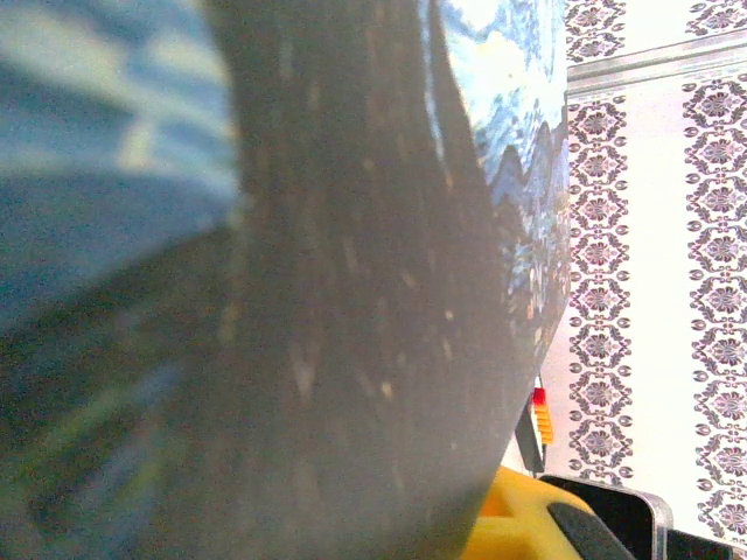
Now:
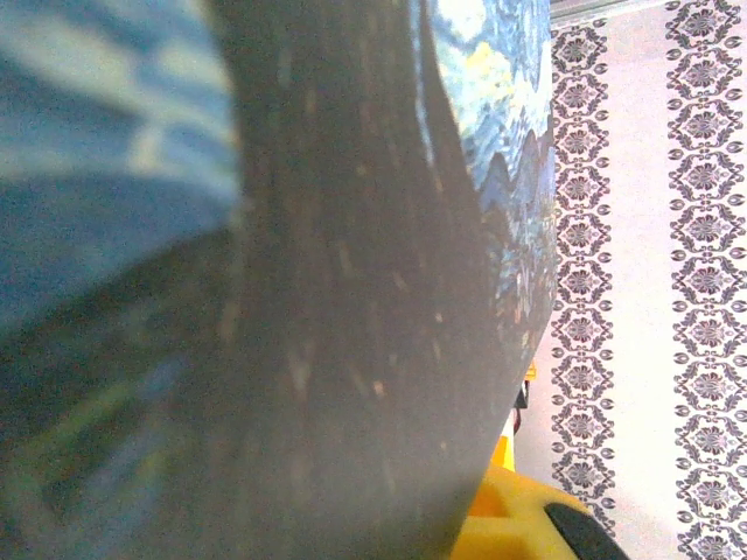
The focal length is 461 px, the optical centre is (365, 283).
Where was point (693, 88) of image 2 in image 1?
[709, 117]
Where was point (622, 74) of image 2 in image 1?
[640, 101]
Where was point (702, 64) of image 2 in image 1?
[716, 96]
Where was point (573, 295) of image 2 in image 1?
[591, 312]
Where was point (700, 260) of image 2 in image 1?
[718, 280]
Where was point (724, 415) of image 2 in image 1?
out of view
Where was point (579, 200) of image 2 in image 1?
[598, 220]
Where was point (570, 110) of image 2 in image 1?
[589, 136]
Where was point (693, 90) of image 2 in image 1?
[709, 119]
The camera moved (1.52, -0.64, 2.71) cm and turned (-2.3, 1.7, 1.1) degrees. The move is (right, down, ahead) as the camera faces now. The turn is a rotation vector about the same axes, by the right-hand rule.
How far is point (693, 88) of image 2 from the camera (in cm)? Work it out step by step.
Match in image 1: (709, 117)
Lens distortion: small
Without the rotation = (709, 117) rotated by (2.3, -1.7, -1.1) degrees = (690, 93)
Shift in y = 93 − 88 = 5 px, too small to triangulate
Depth ≈ 53.0 cm
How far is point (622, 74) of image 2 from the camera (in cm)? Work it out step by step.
Match in image 1: (640, 101)
Lens distortion: small
Without the rotation = (640, 101) rotated by (2.3, -1.7, -1.1) degrees = (623, 77)
Shift in y = 77 − 74 = 3 px, too small to triangulate
Depth ≈ 56.4 cm
